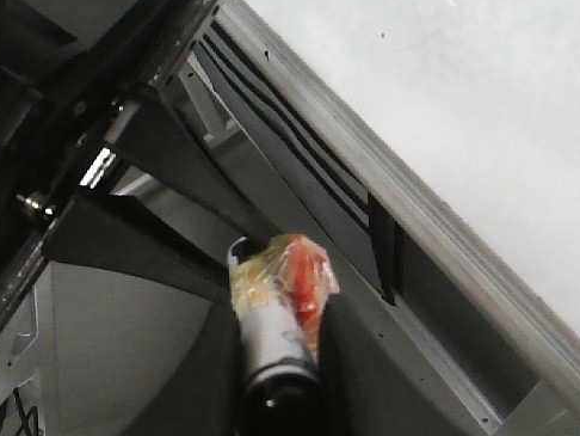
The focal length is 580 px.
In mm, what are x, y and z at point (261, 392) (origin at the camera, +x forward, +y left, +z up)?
(81, 4, -23)

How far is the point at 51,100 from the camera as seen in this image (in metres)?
0.165

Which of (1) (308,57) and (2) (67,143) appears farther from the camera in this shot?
(1) (308,57)

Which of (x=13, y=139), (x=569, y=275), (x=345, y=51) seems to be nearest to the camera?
(x=13, y=139)

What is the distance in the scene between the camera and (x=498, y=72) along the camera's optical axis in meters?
0.208

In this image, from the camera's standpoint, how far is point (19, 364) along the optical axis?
46.6cm

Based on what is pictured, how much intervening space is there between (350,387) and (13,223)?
141 mm

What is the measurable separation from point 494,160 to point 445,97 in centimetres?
3.1

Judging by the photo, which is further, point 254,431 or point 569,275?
point 569,275

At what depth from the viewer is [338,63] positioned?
0.262 meters

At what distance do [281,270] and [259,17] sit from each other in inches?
8.02

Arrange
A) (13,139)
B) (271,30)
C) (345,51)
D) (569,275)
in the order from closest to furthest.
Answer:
(13,139)
(569,275)
(345,51)
(271,30)

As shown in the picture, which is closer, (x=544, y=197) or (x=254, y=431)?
(x=254, y=431)

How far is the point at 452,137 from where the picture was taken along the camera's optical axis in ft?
0.739

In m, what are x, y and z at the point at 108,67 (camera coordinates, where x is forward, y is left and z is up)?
(0.177, 0.056, 0.046)

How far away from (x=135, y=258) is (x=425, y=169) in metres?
0.121

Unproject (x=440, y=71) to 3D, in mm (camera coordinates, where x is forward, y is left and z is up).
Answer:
(224, -58, 56)

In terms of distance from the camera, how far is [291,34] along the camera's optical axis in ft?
0.925

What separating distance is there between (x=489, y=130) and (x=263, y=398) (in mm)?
164

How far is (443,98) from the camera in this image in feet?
0.739

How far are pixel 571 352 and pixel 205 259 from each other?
127 millimetres

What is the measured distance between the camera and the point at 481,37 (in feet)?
0.690

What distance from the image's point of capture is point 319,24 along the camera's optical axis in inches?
10.51
